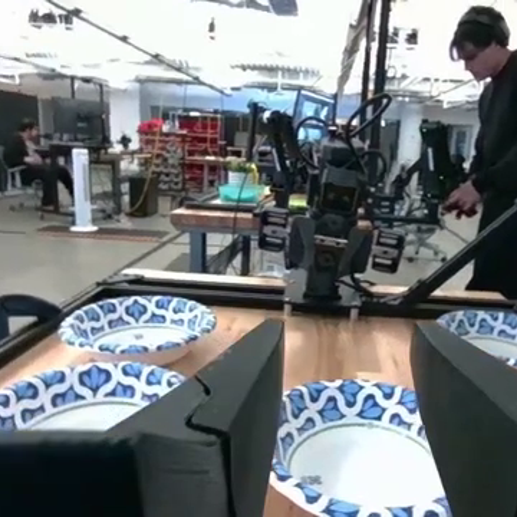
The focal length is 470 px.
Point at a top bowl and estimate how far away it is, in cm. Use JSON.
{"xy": [124, 325], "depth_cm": 63.4}
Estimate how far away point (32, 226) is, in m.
5.069
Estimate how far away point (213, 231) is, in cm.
176.2
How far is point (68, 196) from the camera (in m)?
5.348
